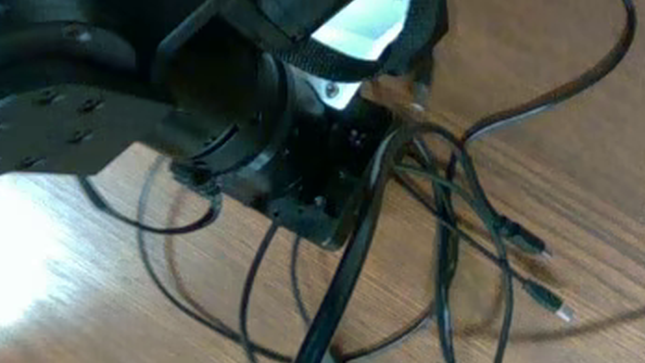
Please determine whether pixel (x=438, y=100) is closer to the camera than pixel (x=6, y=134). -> no
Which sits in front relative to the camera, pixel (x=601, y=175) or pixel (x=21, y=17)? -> pixel (x=21, y=17)
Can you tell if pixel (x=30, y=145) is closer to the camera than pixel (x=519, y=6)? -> yes
